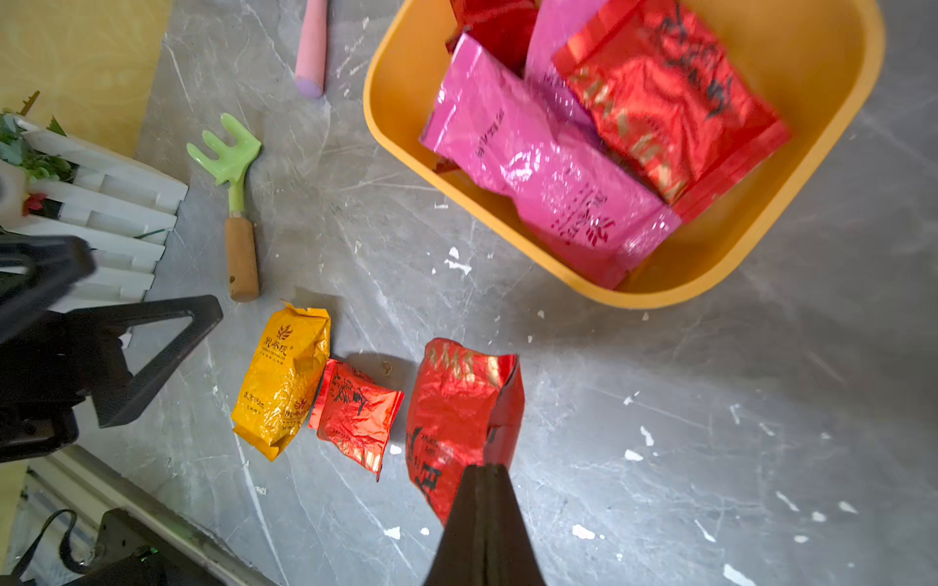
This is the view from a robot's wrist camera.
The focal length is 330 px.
**Question:** If the wrist rolled 180 degrees so the camera is upside down, would the wooden handle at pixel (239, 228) show up to the left or right of the red sachet at pixel (679, 115)?
**Answer:** Right

**Question:** Suppose a straight sweep across the picture passes the red sachet at pixel (679, 115) and then the wooden handle. Does it end on the right or left side?
**Answer:** Left

**Question:** Assuming identical actual sizes, which would cover fewer pixels: the wooden handle or the red sachet at pixel (679, 115)?
**Answer:** The wooden handle

**Question:** Which of the wooden handle or the red sachet at pixel (679, 115) would a ball rolled straight from the camera at constant speed hit first, if aimed at each in turn?
**Answer:** The red sachet

